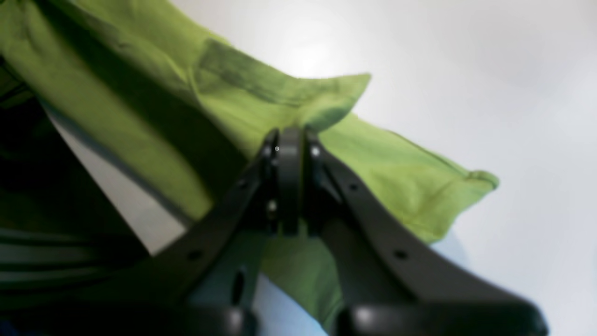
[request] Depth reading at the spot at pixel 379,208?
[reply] That's 74 millimeters.
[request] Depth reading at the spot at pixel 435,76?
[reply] That's 236 millimeters.
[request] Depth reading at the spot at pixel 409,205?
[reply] That's 175 millimeters.
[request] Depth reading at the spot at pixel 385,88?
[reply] That's 232 millimeters.
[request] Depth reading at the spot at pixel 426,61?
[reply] That's 240 millimeters.
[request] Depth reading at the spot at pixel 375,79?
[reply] That's 234 millimeters.
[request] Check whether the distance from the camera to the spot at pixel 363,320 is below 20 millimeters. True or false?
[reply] false
